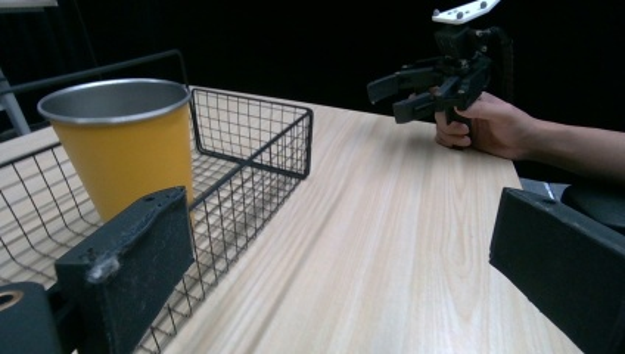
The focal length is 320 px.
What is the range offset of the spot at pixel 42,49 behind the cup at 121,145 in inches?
Just about 70 inches.
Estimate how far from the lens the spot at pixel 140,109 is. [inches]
Close to 10 inches.
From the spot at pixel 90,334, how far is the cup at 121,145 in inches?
Close to 6 inches.
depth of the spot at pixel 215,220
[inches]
Approximately 11 inches.
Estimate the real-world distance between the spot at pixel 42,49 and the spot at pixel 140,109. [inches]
I get 95 inches.
